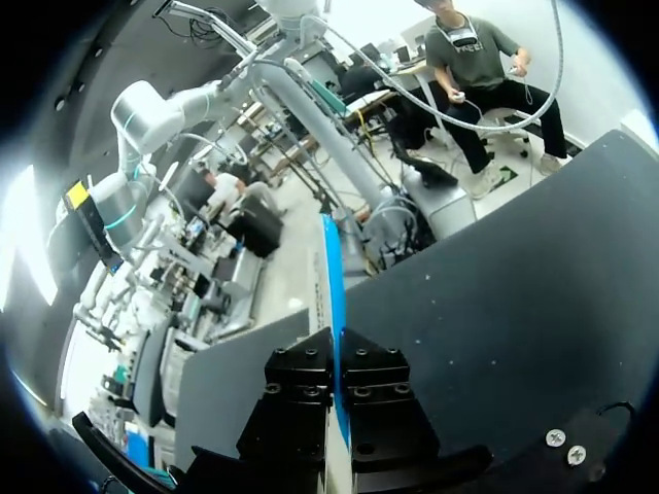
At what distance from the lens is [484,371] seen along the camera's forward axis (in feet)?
0.407

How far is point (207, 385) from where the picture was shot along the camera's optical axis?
33.5cm

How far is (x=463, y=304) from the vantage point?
0.559ft

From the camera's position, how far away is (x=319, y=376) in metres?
0.072

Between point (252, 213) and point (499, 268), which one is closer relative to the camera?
point (499, 268)

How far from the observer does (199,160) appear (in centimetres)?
348.5

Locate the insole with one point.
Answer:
(332, 279)

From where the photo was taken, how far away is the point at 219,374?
1.088ft

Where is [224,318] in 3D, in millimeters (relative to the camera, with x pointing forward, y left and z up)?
(1877, 1090, -645)

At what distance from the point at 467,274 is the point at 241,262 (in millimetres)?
1976

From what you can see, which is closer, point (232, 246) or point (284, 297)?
point (284, 297)

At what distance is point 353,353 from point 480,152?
135.8 cm

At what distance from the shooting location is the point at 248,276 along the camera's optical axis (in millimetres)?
1878

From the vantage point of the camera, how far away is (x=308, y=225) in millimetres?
2065

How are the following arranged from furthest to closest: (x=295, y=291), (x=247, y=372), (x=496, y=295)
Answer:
1. (x=295, y=291)
2. (x=247, y=372)
3. (x=496, y=295)

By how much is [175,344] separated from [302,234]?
1459mm

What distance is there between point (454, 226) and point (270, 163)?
11.412 feet

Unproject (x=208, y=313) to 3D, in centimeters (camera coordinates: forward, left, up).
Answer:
(230.9, 158.8, -75.4)
